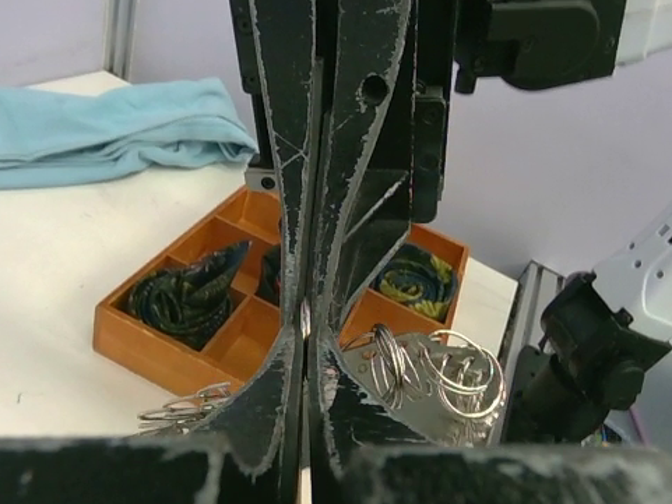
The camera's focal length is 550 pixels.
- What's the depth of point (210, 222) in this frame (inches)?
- about 20.9 inches
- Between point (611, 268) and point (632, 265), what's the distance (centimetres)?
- about 1.7 centimetres
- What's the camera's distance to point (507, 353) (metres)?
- about 0.596 metres
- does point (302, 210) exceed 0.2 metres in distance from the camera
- no
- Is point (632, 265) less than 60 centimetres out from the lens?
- yes
